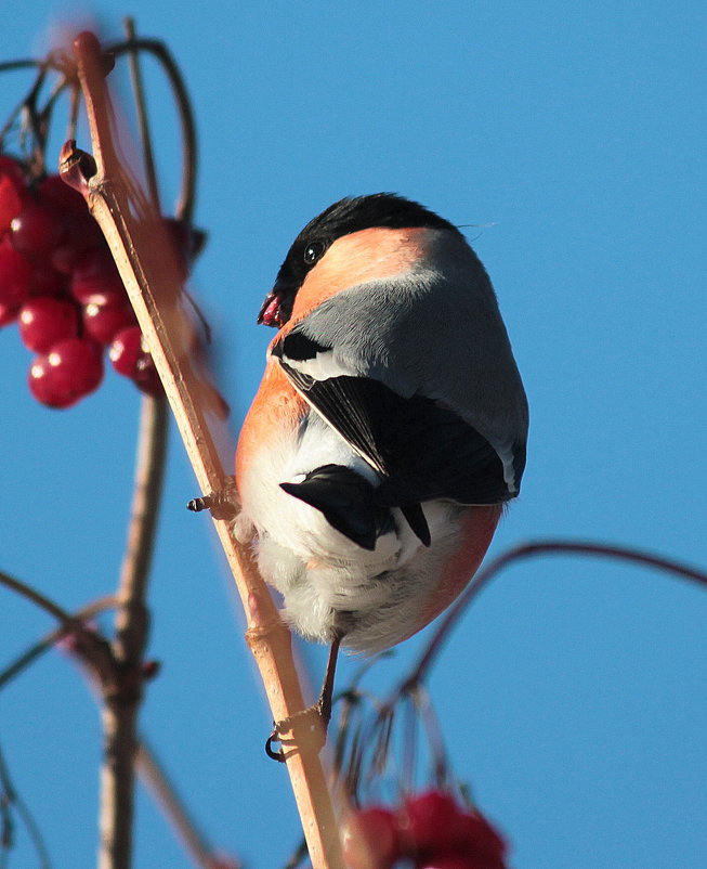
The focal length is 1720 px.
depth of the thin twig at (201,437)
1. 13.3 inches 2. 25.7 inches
1
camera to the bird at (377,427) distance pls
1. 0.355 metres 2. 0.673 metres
1
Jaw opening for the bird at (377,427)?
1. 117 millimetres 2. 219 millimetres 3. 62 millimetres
3
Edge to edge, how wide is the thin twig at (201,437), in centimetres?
0.8 centimetres
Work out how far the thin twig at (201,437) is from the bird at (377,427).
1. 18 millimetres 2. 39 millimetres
2
